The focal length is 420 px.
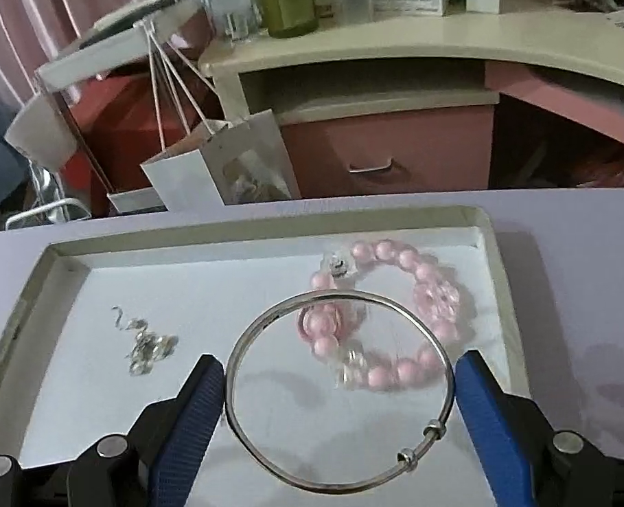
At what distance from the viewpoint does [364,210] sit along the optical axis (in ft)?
0.741

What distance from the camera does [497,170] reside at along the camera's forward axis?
742 millimetres

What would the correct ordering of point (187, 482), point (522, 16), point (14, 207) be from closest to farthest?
point (187, 482) → point (522, 16) → point (14, 207)

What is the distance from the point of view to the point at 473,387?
0.100 m

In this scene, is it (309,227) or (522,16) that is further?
(522,16)

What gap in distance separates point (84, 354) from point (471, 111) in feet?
1.787

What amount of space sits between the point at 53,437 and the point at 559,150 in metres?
0.903

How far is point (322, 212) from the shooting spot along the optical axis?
231 millimetres

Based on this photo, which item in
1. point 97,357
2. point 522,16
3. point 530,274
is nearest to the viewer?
point 530,274

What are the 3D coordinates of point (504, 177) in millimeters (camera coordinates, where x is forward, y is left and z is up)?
(754, -373, 148)

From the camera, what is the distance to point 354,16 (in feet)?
1.722

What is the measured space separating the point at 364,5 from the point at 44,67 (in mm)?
465

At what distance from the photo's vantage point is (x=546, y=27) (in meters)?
0.446

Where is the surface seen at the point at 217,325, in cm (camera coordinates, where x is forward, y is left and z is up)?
(22.4, 5.1, -3.9)

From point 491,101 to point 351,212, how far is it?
41.5 cm

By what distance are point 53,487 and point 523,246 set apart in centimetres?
23.5

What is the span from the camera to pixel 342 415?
0.583ft

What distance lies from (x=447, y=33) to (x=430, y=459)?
49.1 centimetres

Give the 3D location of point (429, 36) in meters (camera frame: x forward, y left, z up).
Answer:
(0.463, -0.142, 0.270)

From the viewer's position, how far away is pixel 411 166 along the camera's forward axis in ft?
2.044

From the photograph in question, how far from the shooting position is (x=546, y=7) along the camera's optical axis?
0.495 meters

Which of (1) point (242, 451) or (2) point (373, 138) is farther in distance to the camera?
(2) point (373, 138)
